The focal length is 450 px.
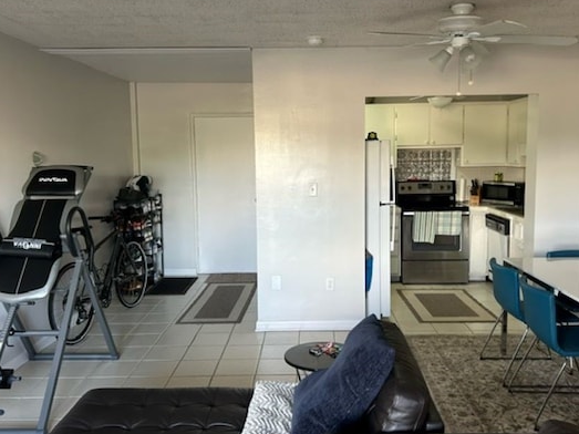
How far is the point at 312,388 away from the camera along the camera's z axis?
5.65ft

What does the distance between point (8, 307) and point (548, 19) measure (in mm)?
3985

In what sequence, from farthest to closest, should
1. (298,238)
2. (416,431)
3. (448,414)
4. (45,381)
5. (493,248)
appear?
(493,248)
(298,238)
(45,381)
(448,414)
(416,431)

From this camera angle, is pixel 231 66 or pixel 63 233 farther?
pixel 231 66

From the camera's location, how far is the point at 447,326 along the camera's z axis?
4.02m

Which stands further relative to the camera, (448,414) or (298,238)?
(298,238)

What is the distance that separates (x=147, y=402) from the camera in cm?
210

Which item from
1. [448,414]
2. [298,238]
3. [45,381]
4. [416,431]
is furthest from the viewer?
[298,238]

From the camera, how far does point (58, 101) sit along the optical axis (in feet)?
13.1

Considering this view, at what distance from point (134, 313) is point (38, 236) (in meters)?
1.88

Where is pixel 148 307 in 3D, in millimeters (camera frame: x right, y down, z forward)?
(-1471, 942, 4796)

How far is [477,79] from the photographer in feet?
12.3

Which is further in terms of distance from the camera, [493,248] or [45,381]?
[493,248]

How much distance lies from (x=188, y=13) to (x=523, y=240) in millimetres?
3494

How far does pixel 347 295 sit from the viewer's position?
403cm

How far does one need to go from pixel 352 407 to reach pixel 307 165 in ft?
8.53

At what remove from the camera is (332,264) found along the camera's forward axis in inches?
157

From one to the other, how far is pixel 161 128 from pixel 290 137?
257cm

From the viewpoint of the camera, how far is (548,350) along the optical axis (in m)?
3.48

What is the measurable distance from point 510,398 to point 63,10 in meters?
3.67

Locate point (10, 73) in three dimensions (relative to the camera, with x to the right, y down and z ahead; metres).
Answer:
(-2.08, -1.07, 3.38)

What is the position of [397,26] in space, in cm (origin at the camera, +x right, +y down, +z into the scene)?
(76, -134, 311)

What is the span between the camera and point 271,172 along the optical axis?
391 cm
